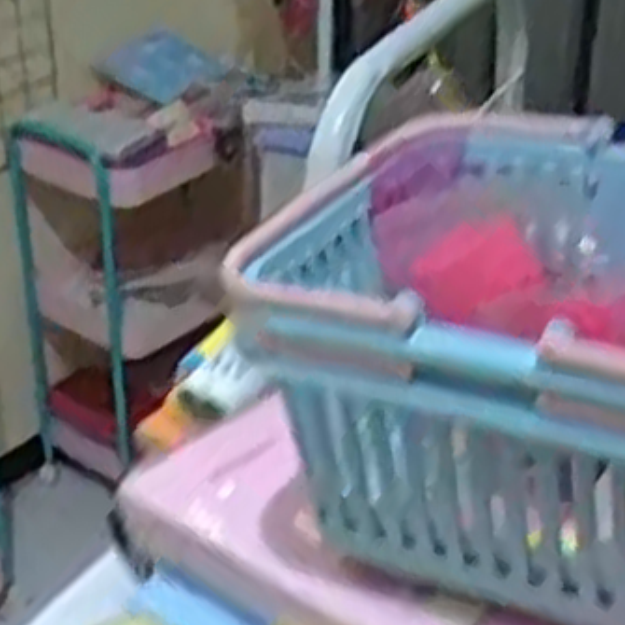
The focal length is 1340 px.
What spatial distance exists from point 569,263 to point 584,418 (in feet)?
0.378

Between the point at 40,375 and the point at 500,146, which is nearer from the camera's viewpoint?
the point at 500,146

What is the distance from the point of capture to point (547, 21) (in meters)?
2.103

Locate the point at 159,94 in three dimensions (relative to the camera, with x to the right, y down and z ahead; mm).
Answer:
(-245, -347, 2192)

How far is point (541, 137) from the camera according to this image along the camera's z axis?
1.353 ft

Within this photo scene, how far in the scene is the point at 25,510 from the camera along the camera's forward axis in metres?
2.366

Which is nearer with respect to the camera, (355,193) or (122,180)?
(355,193)

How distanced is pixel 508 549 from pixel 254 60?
187.8cm

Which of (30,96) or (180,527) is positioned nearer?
(180,527)

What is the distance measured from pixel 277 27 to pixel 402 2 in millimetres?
193

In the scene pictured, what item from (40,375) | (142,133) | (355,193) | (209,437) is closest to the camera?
(355,193)

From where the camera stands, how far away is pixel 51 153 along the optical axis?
2026mm

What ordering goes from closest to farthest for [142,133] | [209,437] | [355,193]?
[355,193] → [209,437] → [142,133]

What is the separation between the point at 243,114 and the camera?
1946mm

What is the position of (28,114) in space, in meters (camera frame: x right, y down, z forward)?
(-0.441, -0.305, 2.128)

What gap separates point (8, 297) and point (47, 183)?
24.3 cm

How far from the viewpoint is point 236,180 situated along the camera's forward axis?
80.07 inches

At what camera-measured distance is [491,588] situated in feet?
1.181

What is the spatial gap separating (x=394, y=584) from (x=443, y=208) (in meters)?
0.118

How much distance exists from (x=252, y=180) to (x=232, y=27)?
1.520 feet

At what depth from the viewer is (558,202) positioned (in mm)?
407

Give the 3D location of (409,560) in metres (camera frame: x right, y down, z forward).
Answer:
(0.027, 0.069, 0.372)

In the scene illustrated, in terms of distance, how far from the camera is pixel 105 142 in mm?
2009
